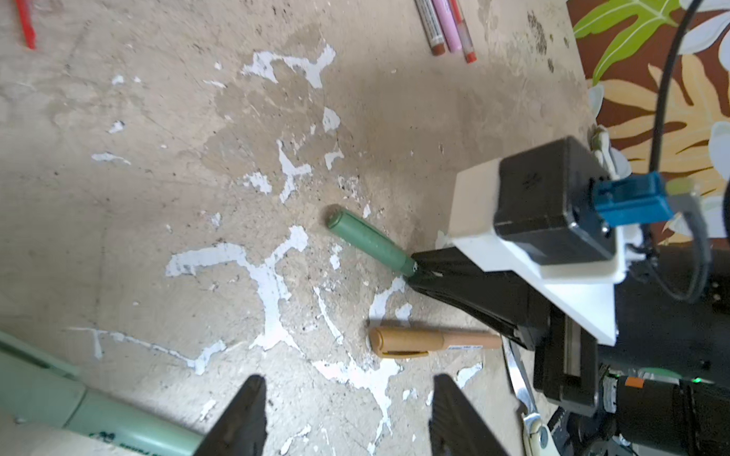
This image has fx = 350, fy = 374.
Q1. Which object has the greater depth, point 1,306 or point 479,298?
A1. Between point 1,306 and point 479,298, the object deeper in the scene is point 479,298.

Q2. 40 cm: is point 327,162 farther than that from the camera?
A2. no

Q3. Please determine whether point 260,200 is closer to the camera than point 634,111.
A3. yes

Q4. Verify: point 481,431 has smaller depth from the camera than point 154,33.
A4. yes

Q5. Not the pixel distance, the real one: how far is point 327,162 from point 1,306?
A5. As the crow flies, point 327,162 to point 1,306 is 15.1 cm.

